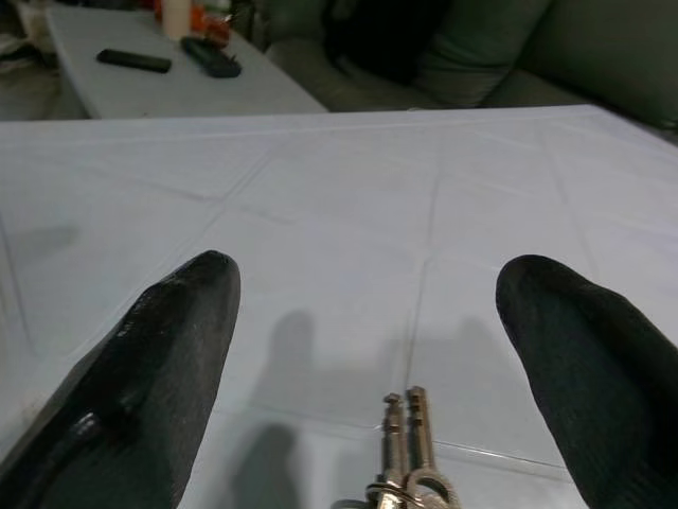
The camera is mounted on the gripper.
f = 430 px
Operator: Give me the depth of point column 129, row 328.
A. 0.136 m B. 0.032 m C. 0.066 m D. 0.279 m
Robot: C
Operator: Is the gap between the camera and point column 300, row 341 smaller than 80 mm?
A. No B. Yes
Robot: A
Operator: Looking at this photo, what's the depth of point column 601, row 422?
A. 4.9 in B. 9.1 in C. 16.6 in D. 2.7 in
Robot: D
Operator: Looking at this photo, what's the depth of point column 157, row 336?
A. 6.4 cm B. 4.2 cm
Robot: A
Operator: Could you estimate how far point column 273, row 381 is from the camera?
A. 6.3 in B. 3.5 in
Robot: A
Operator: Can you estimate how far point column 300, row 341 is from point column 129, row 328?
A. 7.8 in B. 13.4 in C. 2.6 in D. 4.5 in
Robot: D
